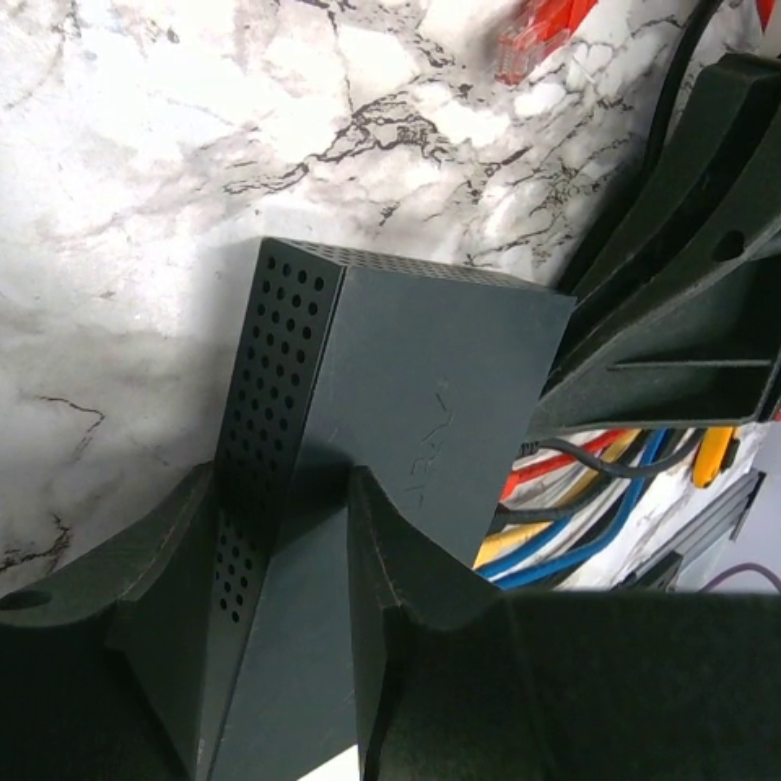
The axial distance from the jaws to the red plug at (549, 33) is 9.5 cm.
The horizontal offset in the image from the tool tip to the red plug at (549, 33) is 6.8 cm to the right.
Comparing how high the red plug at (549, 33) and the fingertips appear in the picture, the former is higher.
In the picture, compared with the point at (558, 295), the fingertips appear lower.
